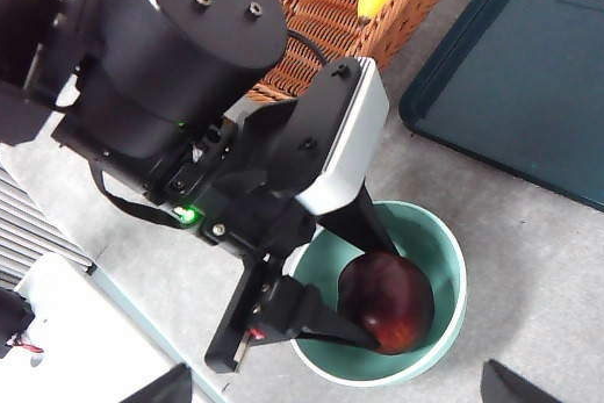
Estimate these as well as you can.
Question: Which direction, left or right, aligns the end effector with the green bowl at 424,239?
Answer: For the green bowl at 424,239, it's right.

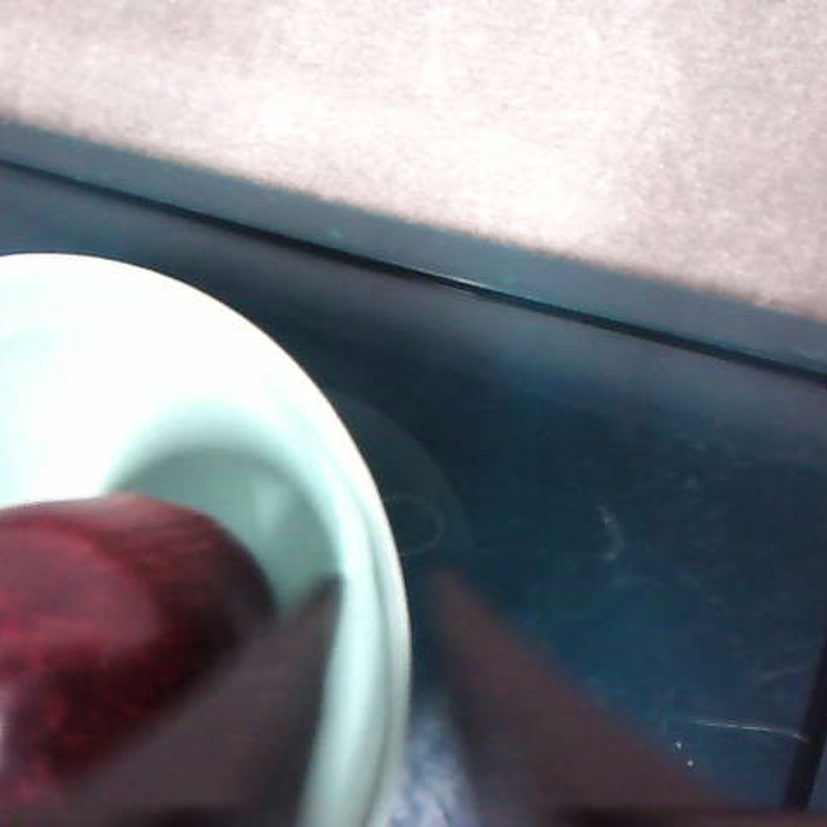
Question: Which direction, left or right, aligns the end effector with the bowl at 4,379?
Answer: For the bowl at 4,379, it's left.

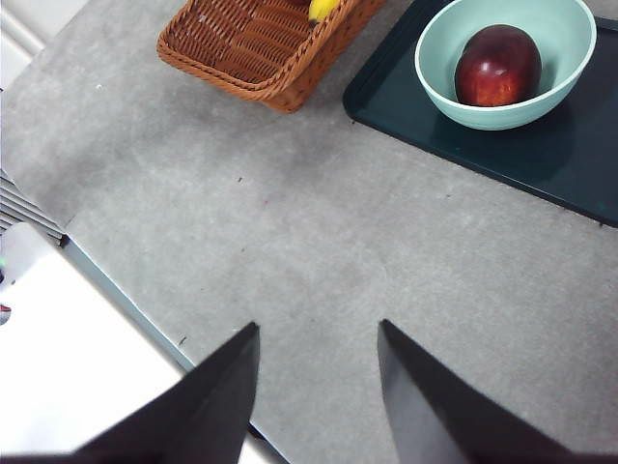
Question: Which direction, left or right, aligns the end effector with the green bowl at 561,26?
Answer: For the green bowl at 561,26, it's right.

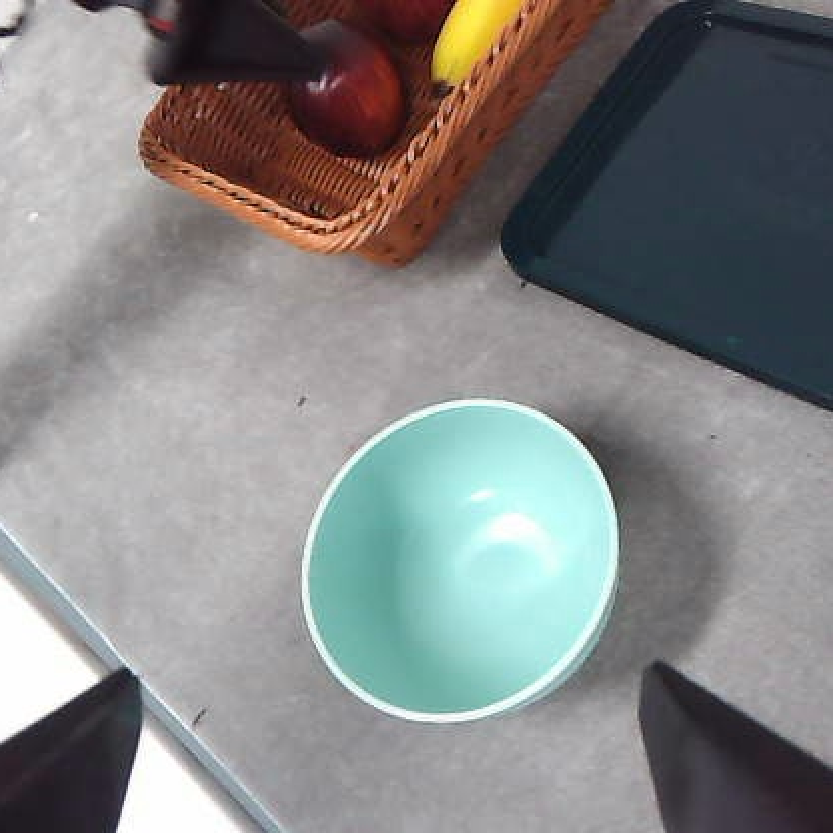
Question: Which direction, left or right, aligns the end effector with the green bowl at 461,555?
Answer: For the green bowl at 461,555, it's right.

